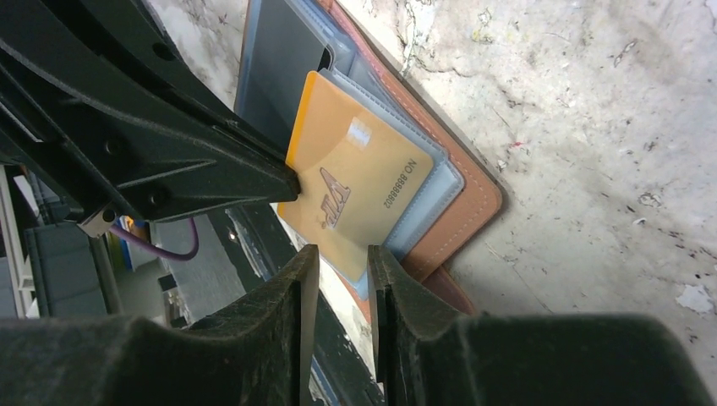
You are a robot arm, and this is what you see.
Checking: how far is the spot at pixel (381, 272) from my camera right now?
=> 4.3 inches
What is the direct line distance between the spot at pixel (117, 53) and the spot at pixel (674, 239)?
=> 7.6 inches
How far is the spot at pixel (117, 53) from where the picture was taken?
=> 5.8 inches
